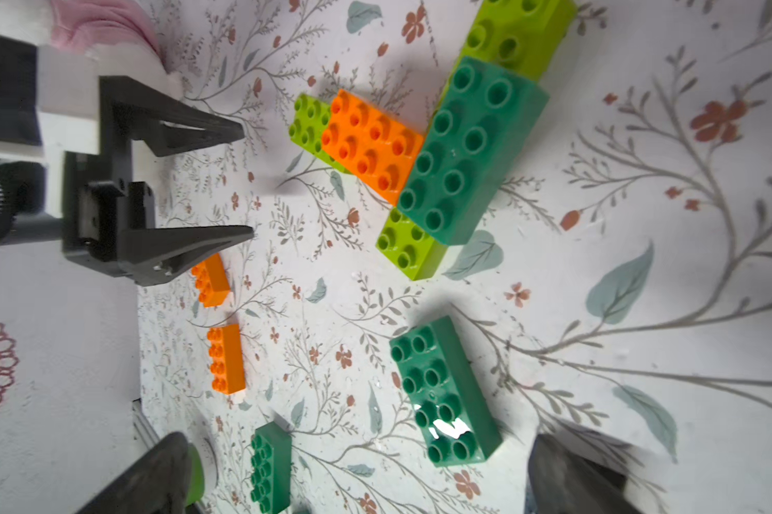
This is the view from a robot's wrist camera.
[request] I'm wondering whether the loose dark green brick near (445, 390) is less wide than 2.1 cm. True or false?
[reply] false
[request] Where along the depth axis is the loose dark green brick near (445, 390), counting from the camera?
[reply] 17.2 cm
